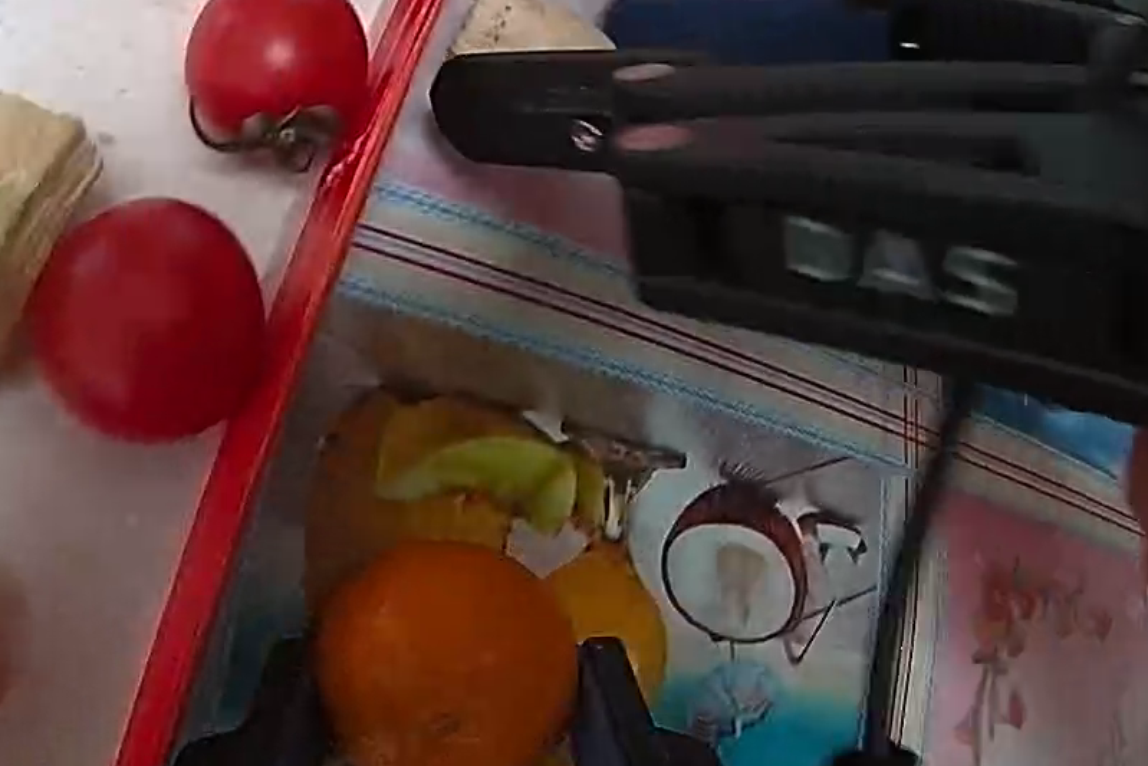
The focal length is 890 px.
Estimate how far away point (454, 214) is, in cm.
15.4
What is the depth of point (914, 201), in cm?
6.0
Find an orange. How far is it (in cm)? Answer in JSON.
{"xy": [441, 668], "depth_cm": 10.4}
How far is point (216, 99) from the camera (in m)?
0.121
